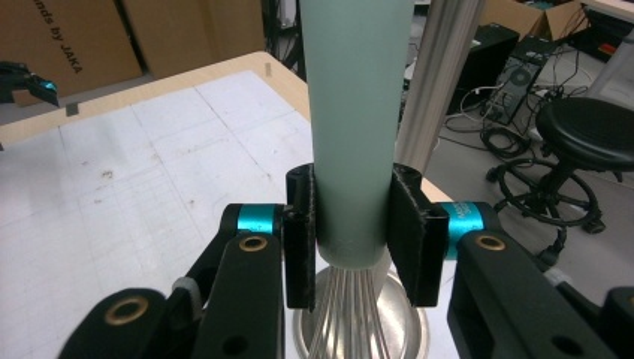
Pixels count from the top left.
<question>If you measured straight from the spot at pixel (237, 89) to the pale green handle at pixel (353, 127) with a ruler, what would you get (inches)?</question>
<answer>25.4 inches.</answer>
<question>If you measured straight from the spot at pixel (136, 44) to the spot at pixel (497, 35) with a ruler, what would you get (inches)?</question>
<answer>74.7 inches.</answer>
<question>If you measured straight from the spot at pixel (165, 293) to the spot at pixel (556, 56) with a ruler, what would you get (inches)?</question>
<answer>103.4 inches.</answer>
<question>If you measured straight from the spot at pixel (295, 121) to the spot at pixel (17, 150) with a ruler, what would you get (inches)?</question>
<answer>18.5 inches.</answer>
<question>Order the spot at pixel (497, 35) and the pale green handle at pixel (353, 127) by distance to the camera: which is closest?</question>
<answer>The pale green handle at pixel (353, 127).</answer>
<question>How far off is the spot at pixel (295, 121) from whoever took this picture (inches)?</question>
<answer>23.6 inches.</answer>
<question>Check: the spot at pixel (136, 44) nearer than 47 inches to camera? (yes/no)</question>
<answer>No.</answer>
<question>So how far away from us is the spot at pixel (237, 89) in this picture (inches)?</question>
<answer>26.6 inches.</answer>
